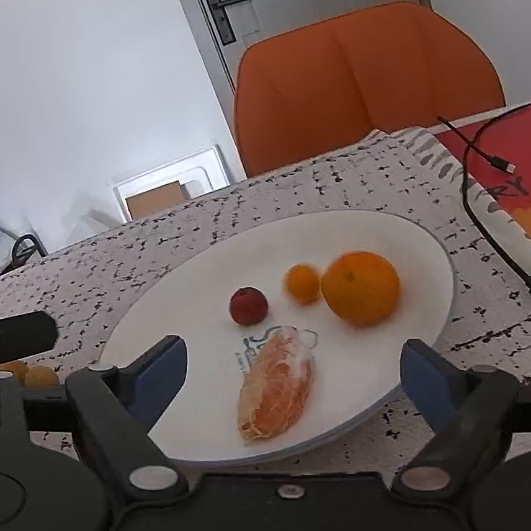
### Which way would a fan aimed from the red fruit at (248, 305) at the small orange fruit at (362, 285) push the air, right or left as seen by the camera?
Right.

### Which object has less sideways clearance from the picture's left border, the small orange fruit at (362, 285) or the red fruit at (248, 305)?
The red fruit.

